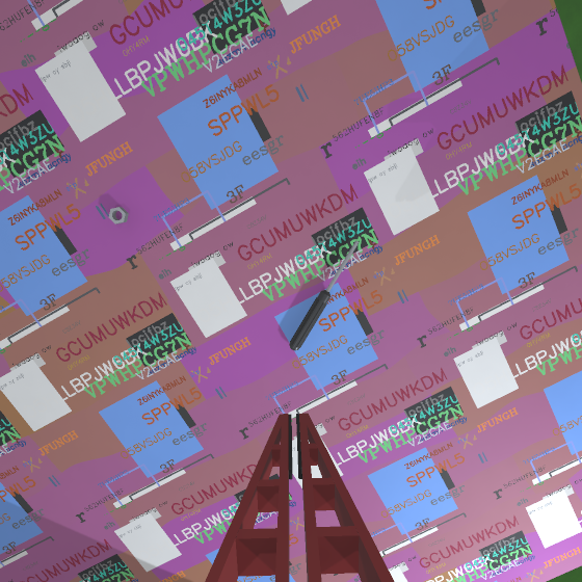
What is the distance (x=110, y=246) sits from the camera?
0.317 meters

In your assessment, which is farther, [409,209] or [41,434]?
[41,434]

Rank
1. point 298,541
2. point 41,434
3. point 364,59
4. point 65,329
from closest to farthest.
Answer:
point 364,59
point 65,329
point 41,434
point 298,541

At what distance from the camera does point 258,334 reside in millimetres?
338

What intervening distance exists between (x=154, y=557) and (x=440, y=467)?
0.321 metres

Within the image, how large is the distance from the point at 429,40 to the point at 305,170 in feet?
0.468

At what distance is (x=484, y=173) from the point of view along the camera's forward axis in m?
0.313

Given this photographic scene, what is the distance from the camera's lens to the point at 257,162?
30.6 cm

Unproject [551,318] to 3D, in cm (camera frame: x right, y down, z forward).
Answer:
(24.9, 2.6, 34.3)

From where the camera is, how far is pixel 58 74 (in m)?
0.288

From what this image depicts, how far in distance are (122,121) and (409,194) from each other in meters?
0.251

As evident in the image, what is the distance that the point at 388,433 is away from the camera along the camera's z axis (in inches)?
14.33

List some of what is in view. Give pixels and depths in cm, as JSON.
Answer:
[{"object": "nut", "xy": [122, 211], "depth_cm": 30.5}, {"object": "screwdriver", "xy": [317, 308], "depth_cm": 32.3}]

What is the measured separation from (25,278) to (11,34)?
0.195 m

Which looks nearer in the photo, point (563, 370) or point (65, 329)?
point (65, 329)

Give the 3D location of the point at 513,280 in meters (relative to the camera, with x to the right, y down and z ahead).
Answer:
(0.208, -0.010, 0.334)

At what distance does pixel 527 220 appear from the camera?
323mm

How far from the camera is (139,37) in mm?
284
